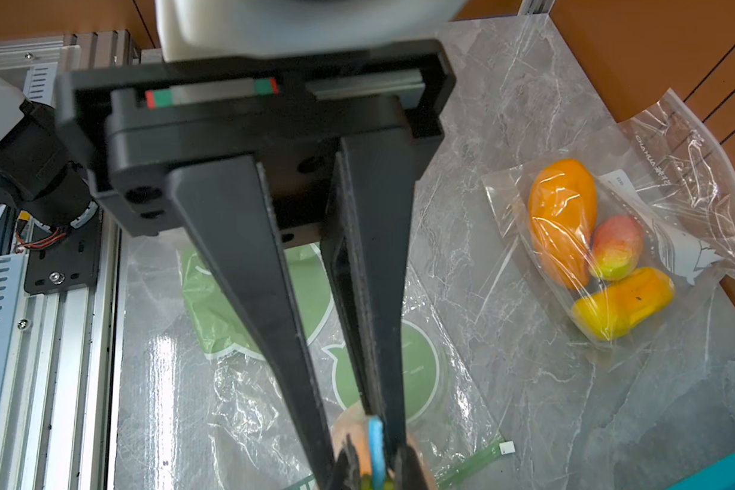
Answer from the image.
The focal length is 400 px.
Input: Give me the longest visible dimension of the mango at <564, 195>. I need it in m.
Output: 0.147
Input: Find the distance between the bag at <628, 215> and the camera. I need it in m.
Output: 0.476
